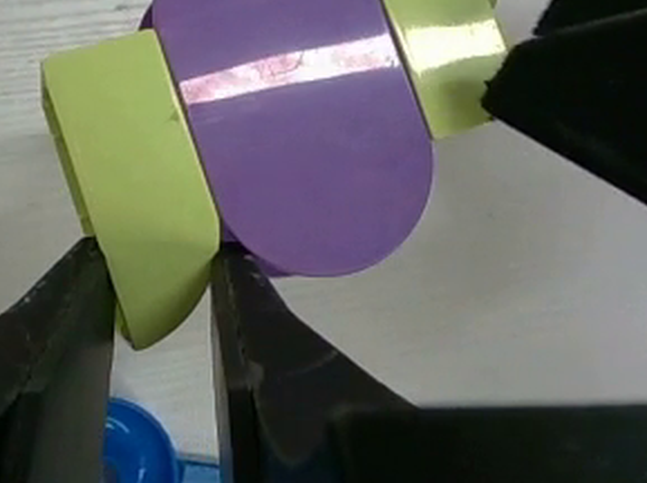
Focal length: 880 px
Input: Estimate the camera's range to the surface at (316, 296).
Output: About 0.261 metres
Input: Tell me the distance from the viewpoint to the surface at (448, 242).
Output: About 0.280 metres
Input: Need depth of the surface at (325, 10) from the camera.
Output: About 0.138 metres
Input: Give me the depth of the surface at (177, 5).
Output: About 0.132 metres
